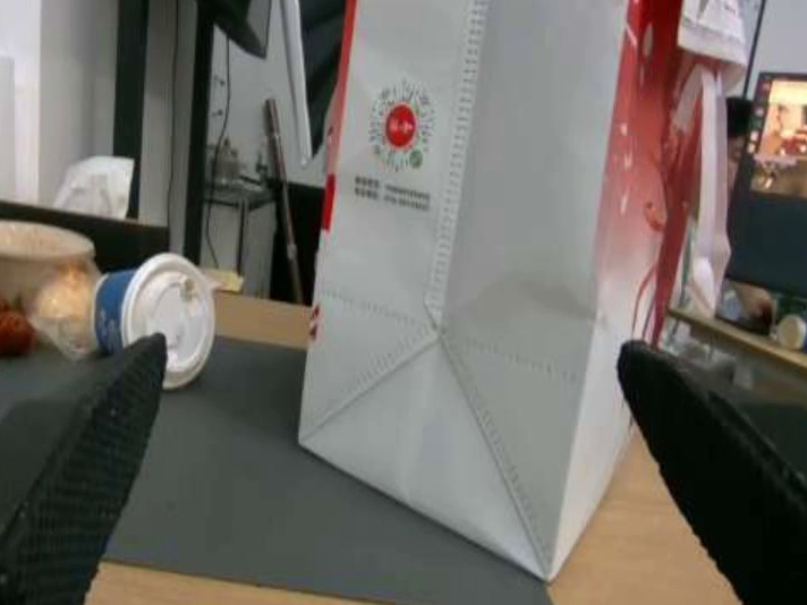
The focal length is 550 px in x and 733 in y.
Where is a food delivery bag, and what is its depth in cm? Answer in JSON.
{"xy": [477, 292], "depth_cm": 32.2}
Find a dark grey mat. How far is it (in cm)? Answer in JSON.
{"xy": [252, 497], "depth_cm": 33.8}
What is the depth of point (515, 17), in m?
0.299
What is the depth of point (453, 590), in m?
0.284
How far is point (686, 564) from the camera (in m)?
0.332
